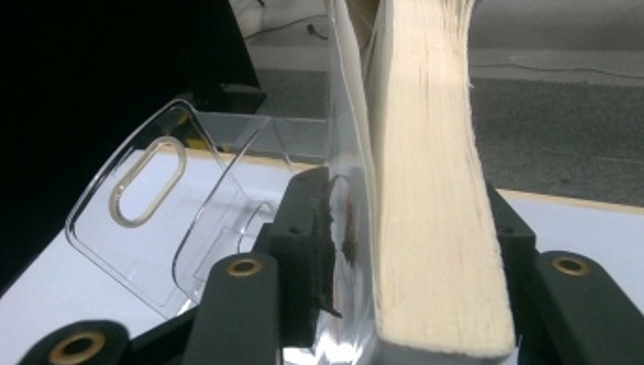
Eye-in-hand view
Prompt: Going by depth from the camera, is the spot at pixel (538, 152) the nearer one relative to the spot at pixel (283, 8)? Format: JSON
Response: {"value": true}

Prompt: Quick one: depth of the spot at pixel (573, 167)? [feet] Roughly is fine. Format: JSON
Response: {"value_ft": 4}

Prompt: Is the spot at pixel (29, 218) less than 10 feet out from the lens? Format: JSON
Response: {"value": true}

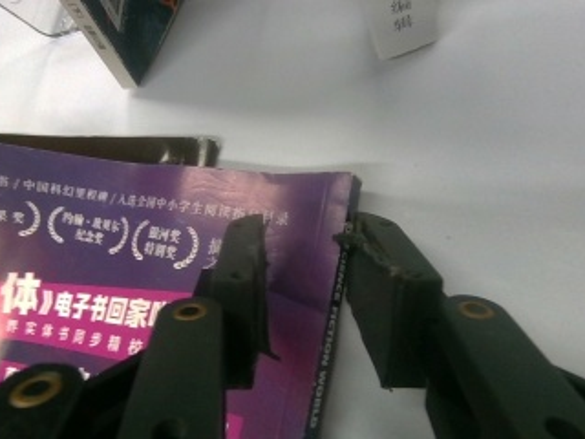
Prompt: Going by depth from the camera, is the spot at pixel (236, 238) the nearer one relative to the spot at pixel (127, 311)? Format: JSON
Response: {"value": true}

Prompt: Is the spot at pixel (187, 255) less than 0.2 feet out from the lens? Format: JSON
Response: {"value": false}

